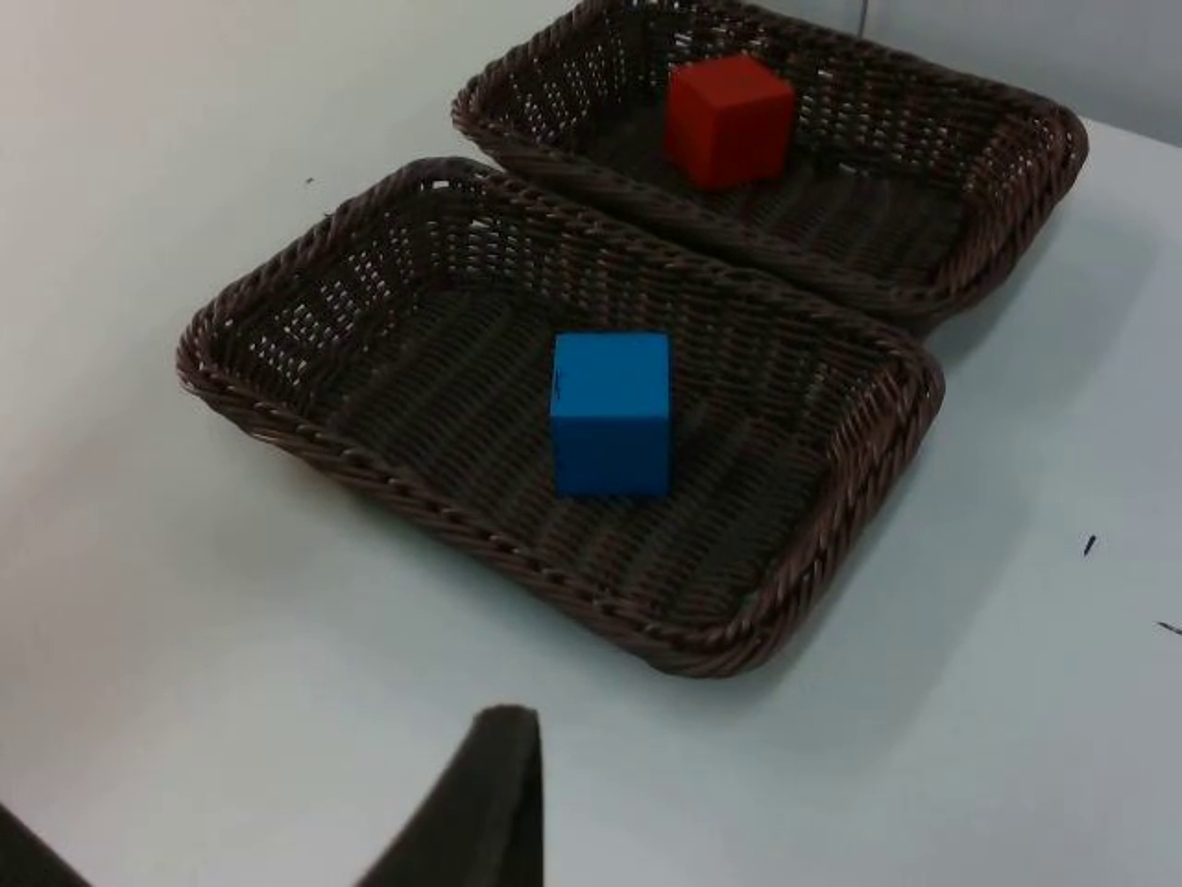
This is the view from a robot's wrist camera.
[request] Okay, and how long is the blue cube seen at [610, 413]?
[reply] 0.071 m
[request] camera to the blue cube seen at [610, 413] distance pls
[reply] 0.453 m
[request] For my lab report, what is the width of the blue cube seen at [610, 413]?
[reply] 0.049 m
